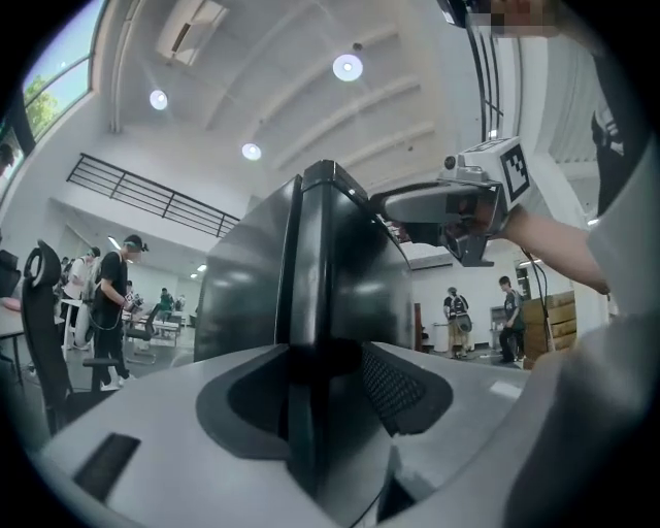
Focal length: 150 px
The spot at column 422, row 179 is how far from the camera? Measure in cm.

545.8cm.

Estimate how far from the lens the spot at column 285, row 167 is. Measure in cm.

Depth: 550.8cm.

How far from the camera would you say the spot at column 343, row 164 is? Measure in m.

5.186m, roughly.

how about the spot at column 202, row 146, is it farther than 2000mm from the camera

yes

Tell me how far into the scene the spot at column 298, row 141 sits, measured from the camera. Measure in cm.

It's roughly 449.3cm from the lens.

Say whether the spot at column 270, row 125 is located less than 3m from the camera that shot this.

no

